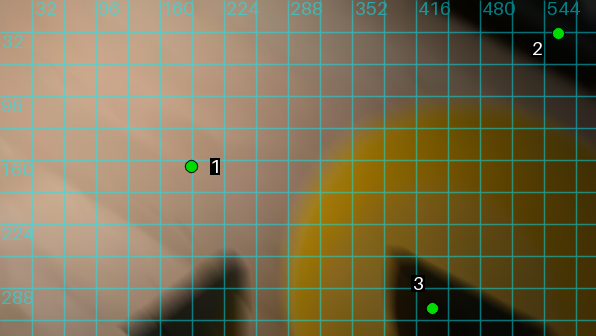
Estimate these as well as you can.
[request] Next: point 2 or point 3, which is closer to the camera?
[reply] point 3
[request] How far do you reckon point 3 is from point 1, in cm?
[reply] 13.7
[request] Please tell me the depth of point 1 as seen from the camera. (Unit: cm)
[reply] 20.0
